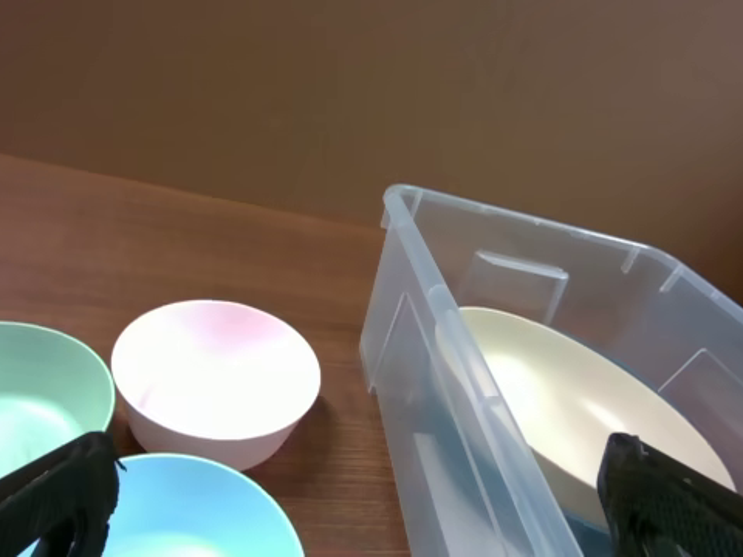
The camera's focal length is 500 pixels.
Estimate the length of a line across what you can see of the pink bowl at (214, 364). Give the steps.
Real size ≈ 11.3 cm
Edge pixels: (112, 360), (313, 401)
Size in pixels = sqrt((313 - 112)^2 + (401 - 360)^2) = 205 px
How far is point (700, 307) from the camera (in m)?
0.406
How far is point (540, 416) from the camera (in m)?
0.387
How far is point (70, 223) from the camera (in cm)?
46.0
